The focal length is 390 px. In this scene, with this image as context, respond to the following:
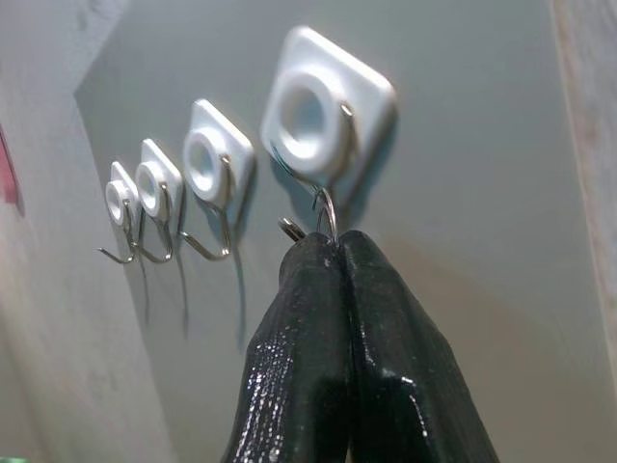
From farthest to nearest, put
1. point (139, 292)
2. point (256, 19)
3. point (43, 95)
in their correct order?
point (43, 95) > point (139, 292) > point (256, 19)

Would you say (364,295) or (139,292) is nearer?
(364,295)

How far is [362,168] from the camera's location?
0.355ft

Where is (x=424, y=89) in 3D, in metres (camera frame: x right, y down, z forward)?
(0.028, -0.033, 0.093)

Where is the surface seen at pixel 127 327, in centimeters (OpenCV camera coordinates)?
(-14.7, 8.2, 31.6)

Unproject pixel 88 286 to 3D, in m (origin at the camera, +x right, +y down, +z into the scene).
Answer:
(-0.223, 0.061, 0.394)

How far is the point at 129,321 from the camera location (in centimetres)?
30.7

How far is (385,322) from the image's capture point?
6.5 centimetres

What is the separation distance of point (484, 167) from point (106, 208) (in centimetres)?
27.8

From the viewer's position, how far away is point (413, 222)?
0.335 feet

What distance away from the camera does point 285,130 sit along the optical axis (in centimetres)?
12.2

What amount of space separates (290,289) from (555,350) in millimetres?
61

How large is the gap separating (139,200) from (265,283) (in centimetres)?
11.9

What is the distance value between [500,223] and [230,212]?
10.6cm

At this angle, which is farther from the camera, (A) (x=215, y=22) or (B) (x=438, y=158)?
(A) (x=215, y=22)

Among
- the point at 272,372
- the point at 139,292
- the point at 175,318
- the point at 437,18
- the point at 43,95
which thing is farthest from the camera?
the point at 43,95

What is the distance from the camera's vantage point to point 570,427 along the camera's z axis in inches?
3.41

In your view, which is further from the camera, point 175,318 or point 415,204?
point 175,318

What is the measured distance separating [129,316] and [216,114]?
0.706ft

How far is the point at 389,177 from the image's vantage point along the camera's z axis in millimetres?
105

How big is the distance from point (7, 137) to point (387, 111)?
1.961ft

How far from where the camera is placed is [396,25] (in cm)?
9.4

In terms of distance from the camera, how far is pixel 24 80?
383 millimetres
